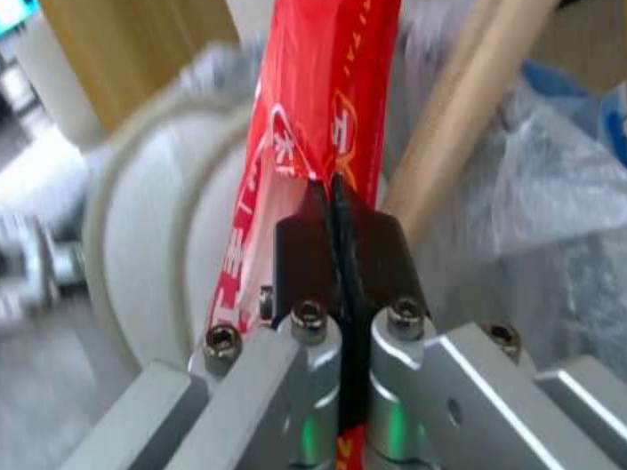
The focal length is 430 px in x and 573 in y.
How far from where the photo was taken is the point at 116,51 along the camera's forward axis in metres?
0.512

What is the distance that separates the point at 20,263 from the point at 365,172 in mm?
126

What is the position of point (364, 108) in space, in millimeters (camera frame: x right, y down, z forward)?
(17, -33, 151)

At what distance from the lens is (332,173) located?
0.483 ft

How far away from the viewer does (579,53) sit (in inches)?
30.92

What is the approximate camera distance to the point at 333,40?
0.145m

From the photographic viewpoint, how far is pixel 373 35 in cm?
15.0

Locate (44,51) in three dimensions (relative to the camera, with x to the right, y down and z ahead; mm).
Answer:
(-950, -486, 1445)

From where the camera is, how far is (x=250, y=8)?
42.59 inches

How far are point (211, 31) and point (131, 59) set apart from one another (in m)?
0.226

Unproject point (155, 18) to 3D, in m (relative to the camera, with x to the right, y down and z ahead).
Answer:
(-0.227, -0.233, 0.593)

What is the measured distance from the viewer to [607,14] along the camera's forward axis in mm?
826

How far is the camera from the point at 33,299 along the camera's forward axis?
15.4cm

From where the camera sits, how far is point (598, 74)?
2.366 ft
